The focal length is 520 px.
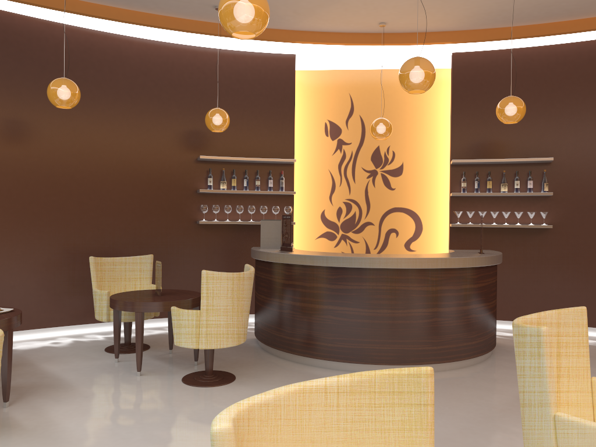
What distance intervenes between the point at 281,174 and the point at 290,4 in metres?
2.20

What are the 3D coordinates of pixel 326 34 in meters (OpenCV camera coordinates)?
(0.38, -2.58, 7.02)

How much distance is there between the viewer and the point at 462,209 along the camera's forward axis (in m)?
7.18

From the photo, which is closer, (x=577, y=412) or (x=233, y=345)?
(x=577, y=412)

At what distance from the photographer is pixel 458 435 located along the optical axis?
3.48m

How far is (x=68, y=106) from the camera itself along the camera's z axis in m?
4.96

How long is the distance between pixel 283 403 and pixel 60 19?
21.4 ft

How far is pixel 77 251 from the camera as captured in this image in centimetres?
641

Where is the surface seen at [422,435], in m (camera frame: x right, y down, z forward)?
(0.35, 0.59, 1.44)

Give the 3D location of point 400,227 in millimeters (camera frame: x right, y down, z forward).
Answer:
(1595, 59, 8015)

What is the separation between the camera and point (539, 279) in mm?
6890

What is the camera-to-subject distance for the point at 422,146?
798cm

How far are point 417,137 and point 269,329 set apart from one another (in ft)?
13.5

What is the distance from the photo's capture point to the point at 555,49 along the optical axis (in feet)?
22.4

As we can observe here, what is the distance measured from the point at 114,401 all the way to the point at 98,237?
299cm

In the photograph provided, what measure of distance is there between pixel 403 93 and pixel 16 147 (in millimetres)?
5416

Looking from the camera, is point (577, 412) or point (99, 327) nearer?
point (577, 412)

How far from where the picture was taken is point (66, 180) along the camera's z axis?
20.8 ft

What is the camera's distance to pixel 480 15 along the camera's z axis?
6393 mm

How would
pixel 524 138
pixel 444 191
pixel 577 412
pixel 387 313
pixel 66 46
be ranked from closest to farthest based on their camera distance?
pixel 577 412 < pixel 387 313 < pixel 66 46 < pixel 524 138 < pixel 444 191

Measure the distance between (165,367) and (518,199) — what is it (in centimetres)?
501

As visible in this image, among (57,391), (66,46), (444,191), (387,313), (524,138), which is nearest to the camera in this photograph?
(57,391)

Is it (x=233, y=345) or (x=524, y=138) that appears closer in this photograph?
(x=233, y=345)
